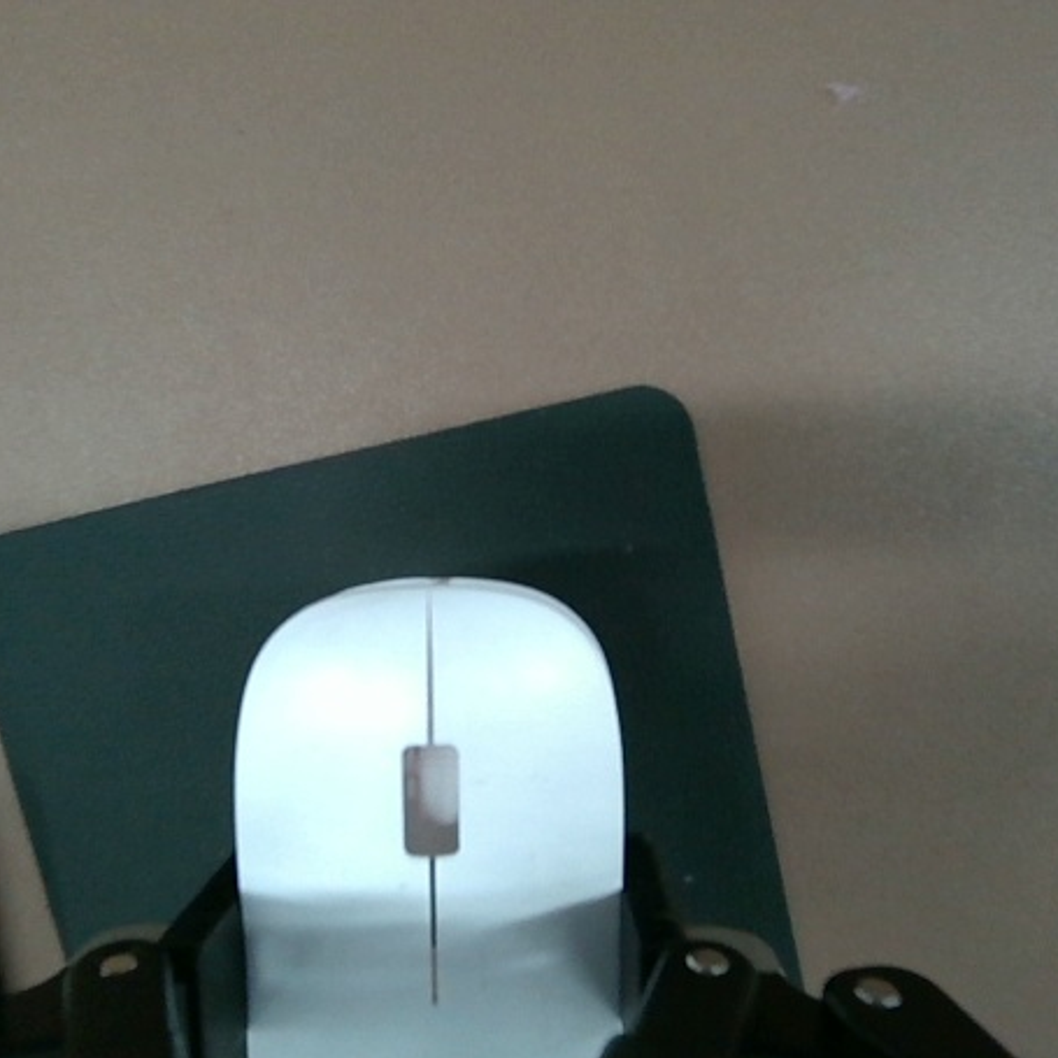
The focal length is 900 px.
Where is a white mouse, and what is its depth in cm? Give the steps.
Location: (429, 754)
Edges: (238, 847), (622, 847)
Size in pixels = 622 − 238 = 384 px
Real size ≈ 5.6 cm
Depth = focal length × real size ÷ size in pixels = 900 × 5.6 ÷ 384 = 13.1 cm
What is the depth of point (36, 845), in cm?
20.4
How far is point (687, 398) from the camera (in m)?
0.19
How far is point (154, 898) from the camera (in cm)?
20.4
